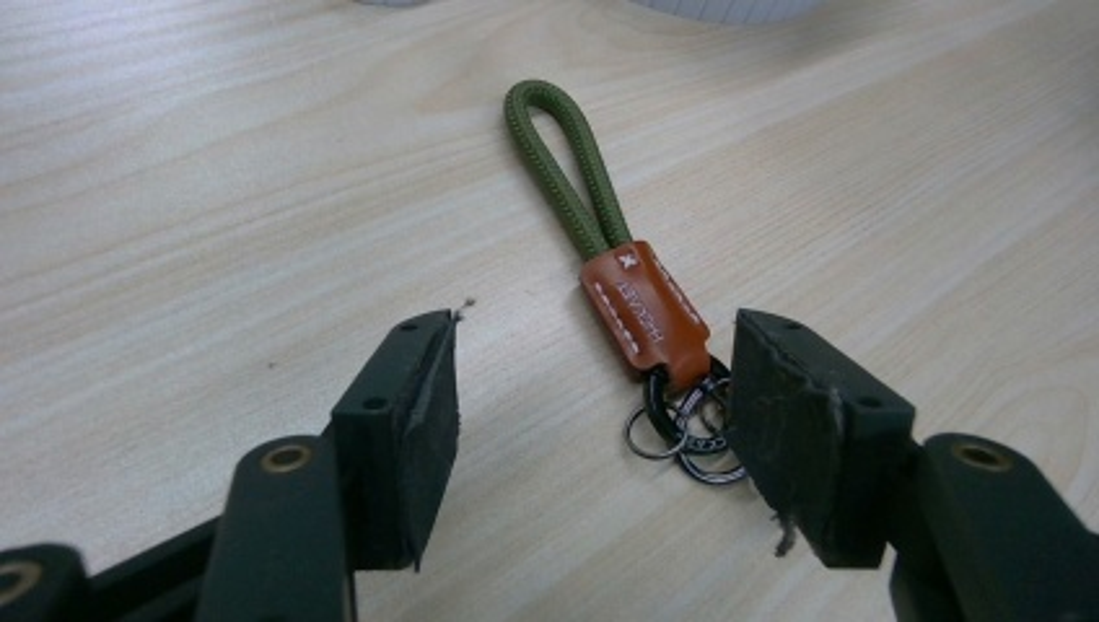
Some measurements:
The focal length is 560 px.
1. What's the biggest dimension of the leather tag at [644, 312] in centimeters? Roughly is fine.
That's around 4 cm.
